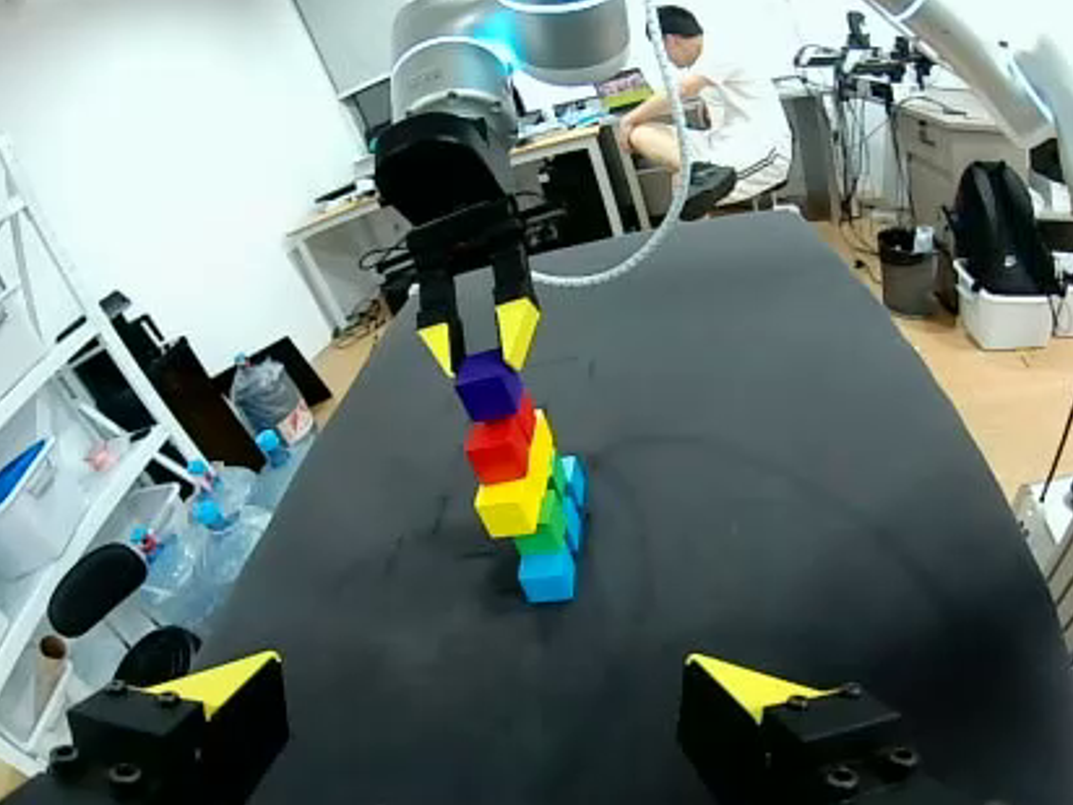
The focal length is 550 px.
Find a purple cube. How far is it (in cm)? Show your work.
Position in the image: (490, 386)
Endpoints: (482, 351), (496, 418)
Apparent span = √((496 − 482)² + (418 − 351)²) = 68 px
Real span ≈ 4.1 cm
Depth = focal length × real span / apparent span = 550 × 4.1 / 68 = 33.2 cm
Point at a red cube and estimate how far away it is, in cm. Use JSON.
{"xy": [496, 449], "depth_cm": 32.6}
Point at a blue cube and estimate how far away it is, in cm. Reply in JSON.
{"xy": [543, 574], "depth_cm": 35.2}
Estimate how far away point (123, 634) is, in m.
1.189
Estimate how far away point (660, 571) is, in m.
0.351
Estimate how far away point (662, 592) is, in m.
0.338
